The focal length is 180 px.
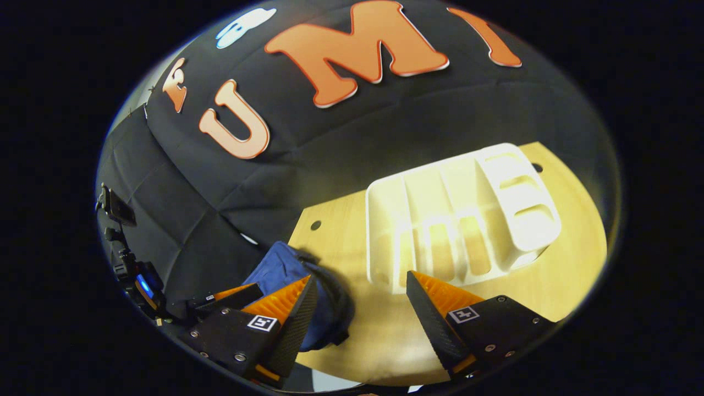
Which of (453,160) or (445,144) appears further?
(445,144)

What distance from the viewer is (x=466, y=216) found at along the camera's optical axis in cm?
37.7

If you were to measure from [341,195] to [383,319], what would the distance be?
54.4cm

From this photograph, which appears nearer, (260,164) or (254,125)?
(254,125)

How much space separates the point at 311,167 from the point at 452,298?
562 mm

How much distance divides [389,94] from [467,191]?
0.998 ft

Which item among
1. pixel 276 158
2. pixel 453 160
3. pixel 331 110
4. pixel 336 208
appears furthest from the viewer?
pixel 336 208

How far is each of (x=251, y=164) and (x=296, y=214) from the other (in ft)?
1.181

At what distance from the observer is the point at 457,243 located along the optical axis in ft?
1.142

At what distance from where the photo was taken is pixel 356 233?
1.832 ft

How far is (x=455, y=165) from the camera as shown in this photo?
0.967 ft

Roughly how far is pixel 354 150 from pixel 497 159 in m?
0.378

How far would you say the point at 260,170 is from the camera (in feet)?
1.908

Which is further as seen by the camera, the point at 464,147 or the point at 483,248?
the point at 464,147

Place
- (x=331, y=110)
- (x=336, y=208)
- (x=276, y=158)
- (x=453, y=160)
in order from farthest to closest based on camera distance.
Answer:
1. (x=336, y=208)
2. (x=276, y=158)
3. (x=331, y=110)
4. (x=453, y=160)

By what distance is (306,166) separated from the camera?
0.563 meters

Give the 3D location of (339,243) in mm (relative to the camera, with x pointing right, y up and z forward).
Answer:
(-43, -154, 564)

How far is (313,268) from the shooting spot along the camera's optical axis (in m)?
0.440

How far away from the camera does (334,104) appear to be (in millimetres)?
352

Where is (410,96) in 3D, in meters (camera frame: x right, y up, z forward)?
(0.131, 0.271, 0.313)

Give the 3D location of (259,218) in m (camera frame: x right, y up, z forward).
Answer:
(-0.440, -0.088, 0.741)

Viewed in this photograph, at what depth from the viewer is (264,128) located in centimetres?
41.3

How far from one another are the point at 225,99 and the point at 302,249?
65.0 cm
